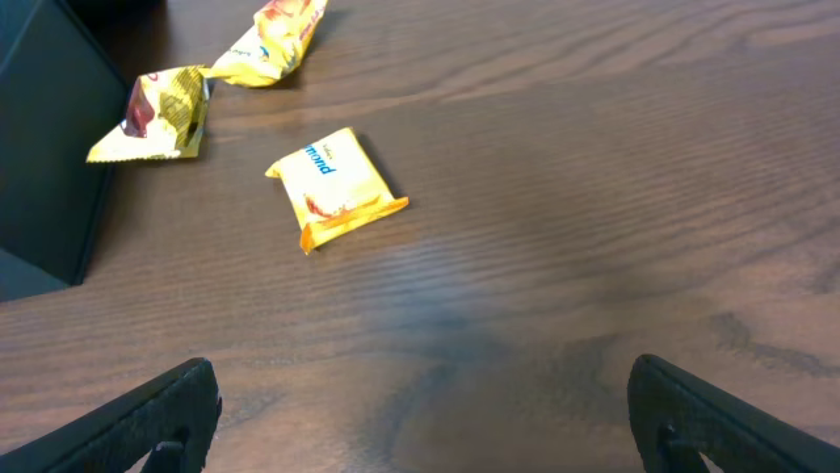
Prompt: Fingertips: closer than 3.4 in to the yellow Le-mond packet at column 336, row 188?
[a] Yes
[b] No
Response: b

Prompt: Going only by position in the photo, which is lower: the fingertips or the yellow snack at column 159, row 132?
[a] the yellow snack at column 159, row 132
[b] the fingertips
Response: b

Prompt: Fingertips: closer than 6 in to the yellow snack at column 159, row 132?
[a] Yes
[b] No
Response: b

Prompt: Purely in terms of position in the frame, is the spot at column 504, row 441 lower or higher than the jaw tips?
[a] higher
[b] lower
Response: b

